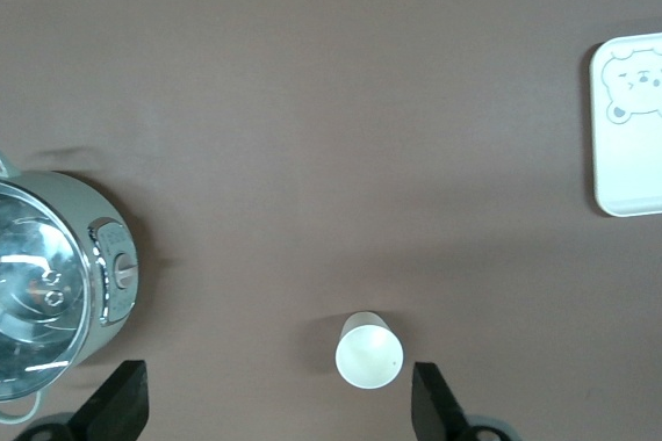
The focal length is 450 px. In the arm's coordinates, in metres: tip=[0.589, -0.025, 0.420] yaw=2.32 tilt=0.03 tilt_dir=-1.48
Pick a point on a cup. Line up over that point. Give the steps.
Cup: pixel (369, 351)
Where the gripper would land: (308, 241)
Gap right in the image ≈ 0.071 m
Gap up in the image ≈ -0.121 m
Image right, in the arm's axes = (cos(yaw), sin(yaw)) = (cos(2.32), sin(2.32)) = (-0.681, 0.732)
Image up, in the arm's axes = (-sin(yaw), cos(yaw)) = (-0.732, -0.681)
Move = gap right × image right + gap up × image up = 0.071 × (-0.681, 0.732) + (-0.121) × (-0.732, -0.681) = (0.040, 0.134) m
Goal = tip + move = (0.589, -0.025) + (0.040, 0.134) = (0.629, 0.109) m
Distance to move = √(0.040² + 0.134²) = 0.140 m
Already lined up (within 0.02 m)? 0.140 ≥ 0.02, so no
